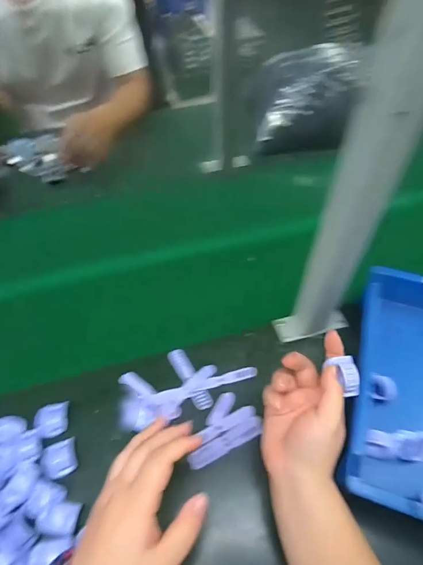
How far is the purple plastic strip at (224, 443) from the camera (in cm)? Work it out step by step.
Edges: (188, 463), (260, 422)
Physical size ≈ 10.1 cm
Apparent size = √((260 − 188)² + (463 − 422)²) = 83 px
Focal length ≈ 350 px
Distance = focal length × physical size / apparent size = 350 × 10.1 / 83 = 42.6 cm
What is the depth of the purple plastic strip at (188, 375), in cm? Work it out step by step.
Edges: (175, 349), (209, 407)
Physical size ≈ 9.2 cm
Apparent size = √((209 − 175)² + (407 − 349)²) = 67 px
Distance = focal length × physical size / apparent size = 350 × 9.2 / 67 = 48.1 cm
